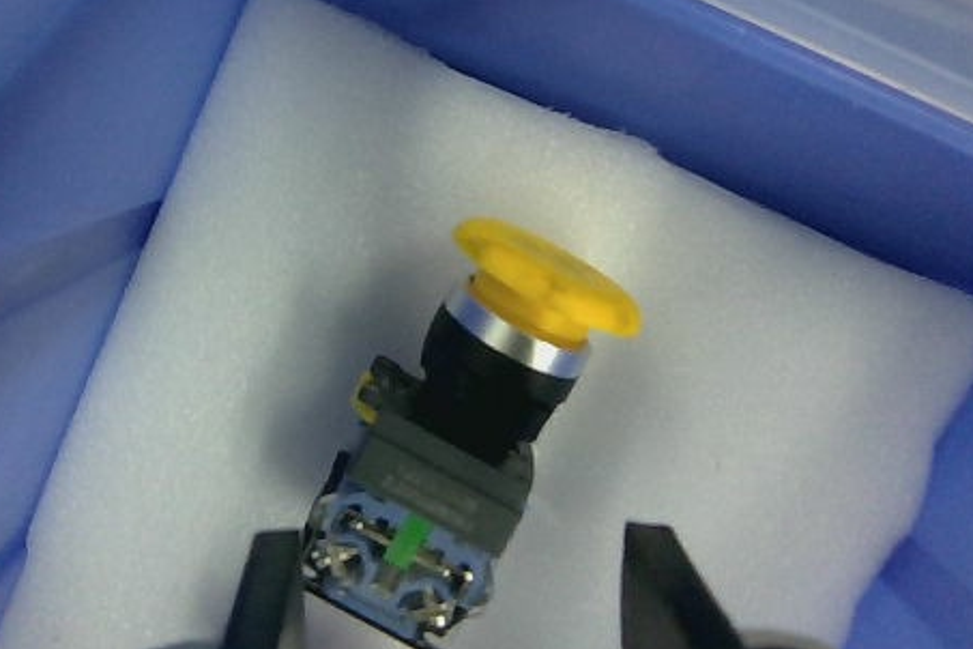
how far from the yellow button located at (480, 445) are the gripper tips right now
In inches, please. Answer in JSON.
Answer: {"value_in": 1.4}
